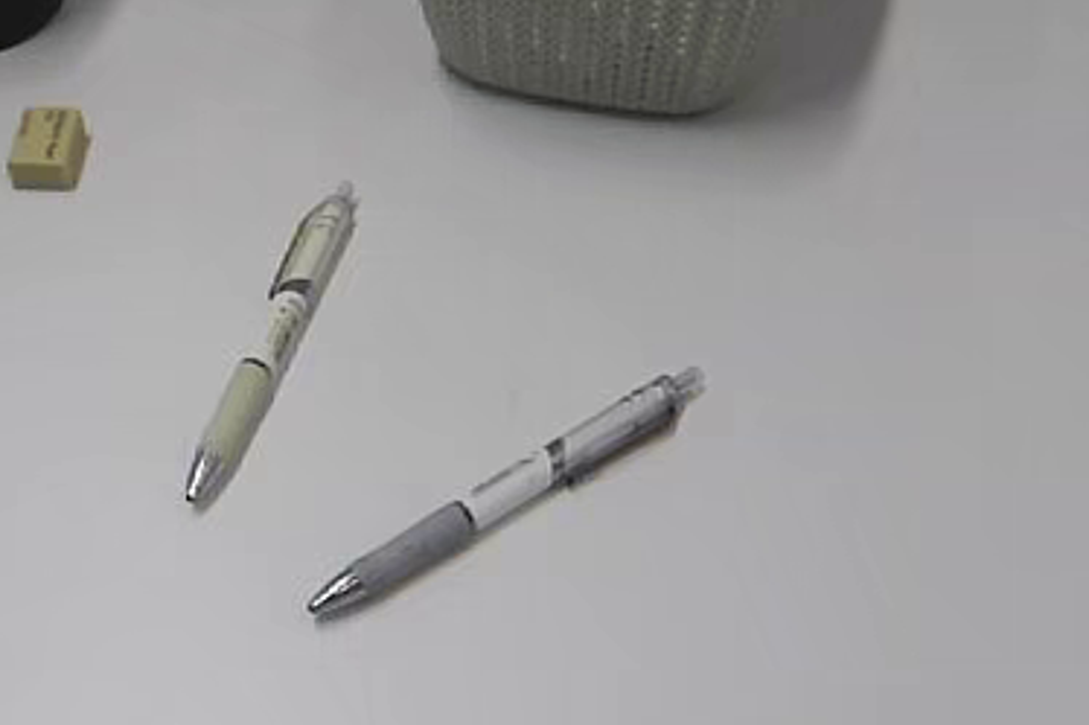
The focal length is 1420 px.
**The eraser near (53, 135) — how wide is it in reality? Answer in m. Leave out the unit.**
0.026

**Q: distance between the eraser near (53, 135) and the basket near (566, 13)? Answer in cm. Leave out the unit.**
18.1

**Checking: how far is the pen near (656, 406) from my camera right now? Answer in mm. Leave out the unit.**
424

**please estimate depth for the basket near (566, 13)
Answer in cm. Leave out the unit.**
48.0

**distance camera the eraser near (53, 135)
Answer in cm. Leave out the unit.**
50.4

